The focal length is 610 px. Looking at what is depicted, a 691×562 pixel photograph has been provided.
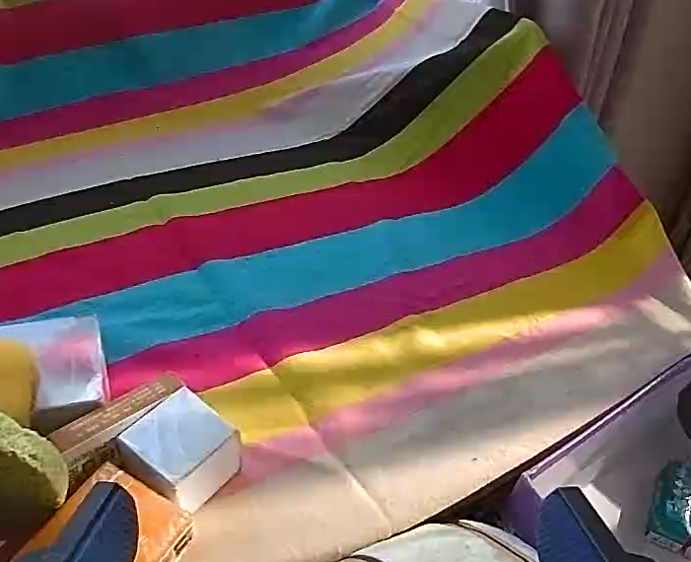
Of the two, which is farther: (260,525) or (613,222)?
(613,222)

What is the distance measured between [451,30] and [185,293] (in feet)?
1.35

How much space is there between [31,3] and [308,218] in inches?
15.88

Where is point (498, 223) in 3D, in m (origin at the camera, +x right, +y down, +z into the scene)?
(0.132, -0.051, 0.513)

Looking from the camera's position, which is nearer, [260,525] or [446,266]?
[260,525]

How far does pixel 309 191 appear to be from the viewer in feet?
1.69

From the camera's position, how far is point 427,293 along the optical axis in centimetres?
42.2

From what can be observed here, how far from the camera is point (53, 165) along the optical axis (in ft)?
1.69

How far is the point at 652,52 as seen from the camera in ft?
2.47

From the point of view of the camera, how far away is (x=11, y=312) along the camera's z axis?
1.161ft

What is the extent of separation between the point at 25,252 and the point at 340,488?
290mm

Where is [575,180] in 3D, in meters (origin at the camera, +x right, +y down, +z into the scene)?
(0.206, -0.092, 0.517)

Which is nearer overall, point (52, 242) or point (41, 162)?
point (52, 242)

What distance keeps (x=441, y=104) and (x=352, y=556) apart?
0.45 m

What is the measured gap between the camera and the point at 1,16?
0.53 m

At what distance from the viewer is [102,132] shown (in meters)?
0.57

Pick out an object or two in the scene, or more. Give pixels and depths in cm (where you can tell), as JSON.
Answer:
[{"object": "orange box", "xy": [148, 541]}, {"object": "striped cloth", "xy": [168, 197], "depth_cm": 48.3}]

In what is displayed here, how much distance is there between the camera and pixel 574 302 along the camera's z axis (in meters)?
0.44
